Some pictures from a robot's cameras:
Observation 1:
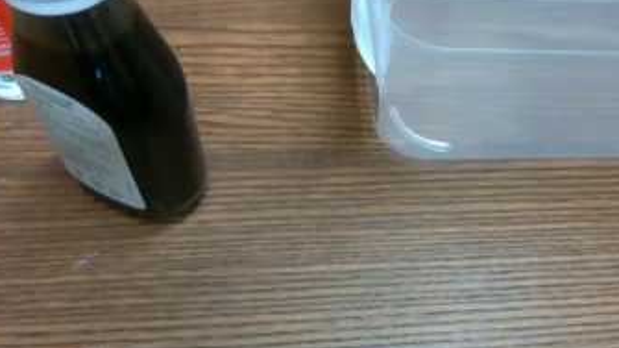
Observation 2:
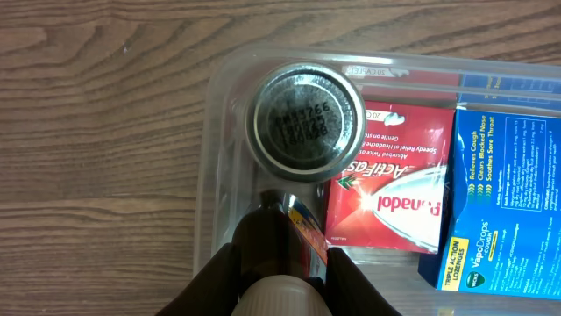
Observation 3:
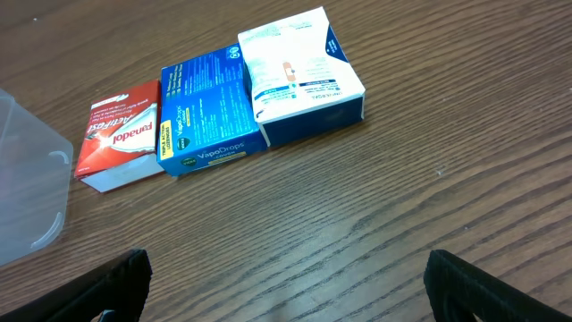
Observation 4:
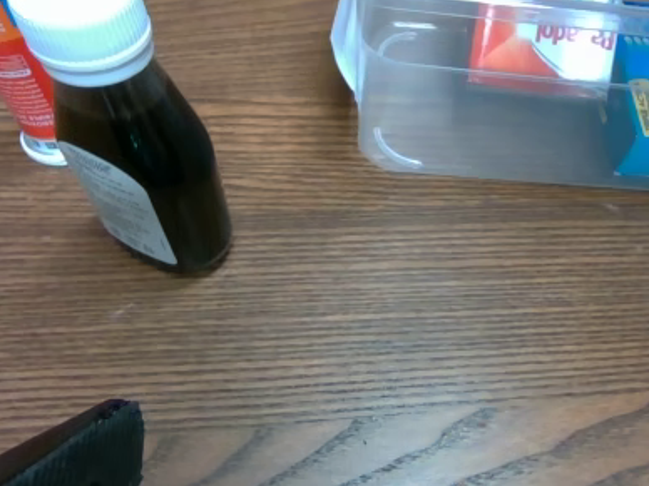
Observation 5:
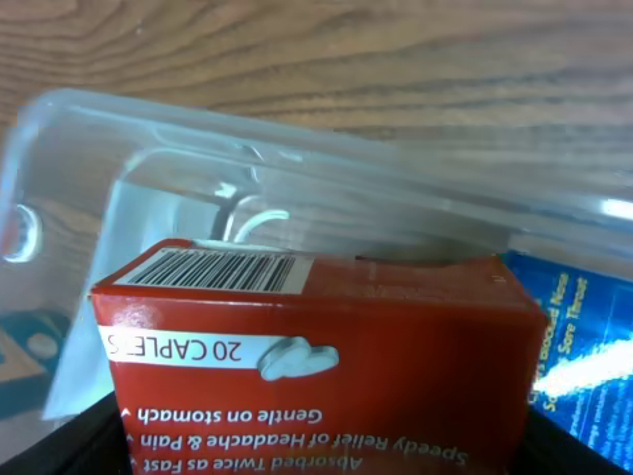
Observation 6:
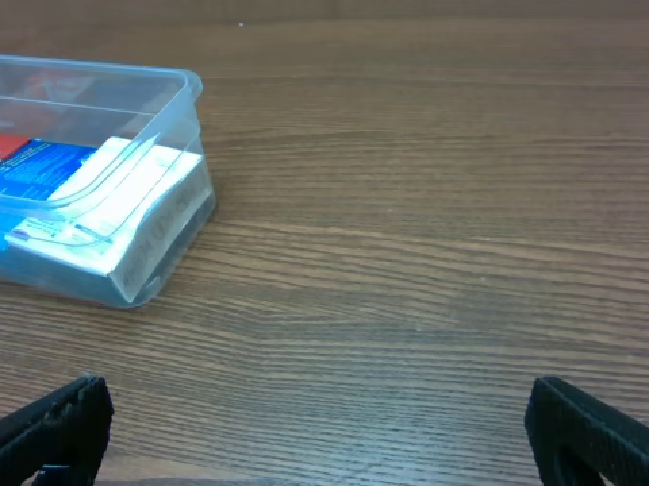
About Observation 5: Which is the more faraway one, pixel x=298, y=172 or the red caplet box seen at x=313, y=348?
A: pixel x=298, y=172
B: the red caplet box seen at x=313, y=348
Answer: A
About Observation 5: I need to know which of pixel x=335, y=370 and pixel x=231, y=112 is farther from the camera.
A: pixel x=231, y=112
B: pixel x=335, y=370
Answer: A
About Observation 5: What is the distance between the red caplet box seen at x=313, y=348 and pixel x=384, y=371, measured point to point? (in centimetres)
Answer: 1.1 cm
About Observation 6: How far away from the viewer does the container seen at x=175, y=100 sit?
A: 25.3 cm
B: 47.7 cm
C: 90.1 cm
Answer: A
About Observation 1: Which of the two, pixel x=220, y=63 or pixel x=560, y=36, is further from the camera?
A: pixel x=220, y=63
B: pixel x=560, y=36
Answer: A
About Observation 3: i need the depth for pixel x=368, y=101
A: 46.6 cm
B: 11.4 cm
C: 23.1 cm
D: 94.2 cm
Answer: C
